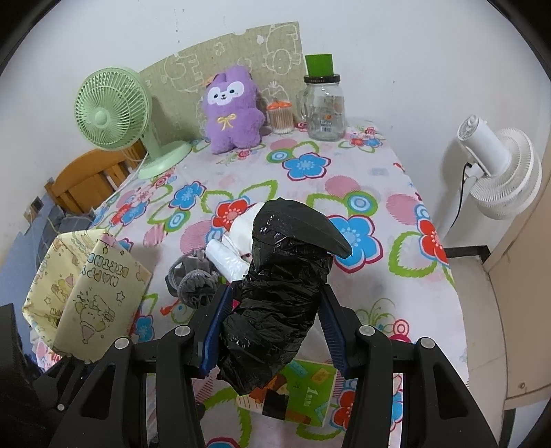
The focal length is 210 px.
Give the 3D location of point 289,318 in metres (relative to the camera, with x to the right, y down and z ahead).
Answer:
(0.008, 0.041, 0.099)

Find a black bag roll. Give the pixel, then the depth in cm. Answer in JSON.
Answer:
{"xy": [282, 296], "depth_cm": 10.2}

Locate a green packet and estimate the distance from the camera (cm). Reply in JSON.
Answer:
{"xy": [303, 389], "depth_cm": 12.6}

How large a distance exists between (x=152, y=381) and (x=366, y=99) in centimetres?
68.7

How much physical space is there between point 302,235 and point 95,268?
0.699ft

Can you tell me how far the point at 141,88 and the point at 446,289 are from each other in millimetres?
590

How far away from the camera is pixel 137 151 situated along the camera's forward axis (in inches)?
22.29

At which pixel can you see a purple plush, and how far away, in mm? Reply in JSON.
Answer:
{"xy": [230, 110], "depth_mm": 393}

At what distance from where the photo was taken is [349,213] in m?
0.264

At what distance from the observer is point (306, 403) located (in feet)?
0.388

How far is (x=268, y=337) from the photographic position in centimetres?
8.9

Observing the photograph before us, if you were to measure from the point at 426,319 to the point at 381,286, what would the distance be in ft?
0.203

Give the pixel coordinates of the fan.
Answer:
[110, 110]

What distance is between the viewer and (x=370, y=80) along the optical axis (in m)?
0.385

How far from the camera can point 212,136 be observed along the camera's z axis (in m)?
0.429

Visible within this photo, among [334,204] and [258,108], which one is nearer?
[334,204]

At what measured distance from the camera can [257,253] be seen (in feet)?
0.364

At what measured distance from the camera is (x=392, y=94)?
1.304 feet

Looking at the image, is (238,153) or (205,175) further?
(238,153)

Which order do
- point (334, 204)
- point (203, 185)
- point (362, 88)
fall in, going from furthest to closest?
point (362, 88) → point (203, 185) → point (334, 204)

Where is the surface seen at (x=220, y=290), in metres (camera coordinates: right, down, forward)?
(-0.029, 0.029, 0.109)
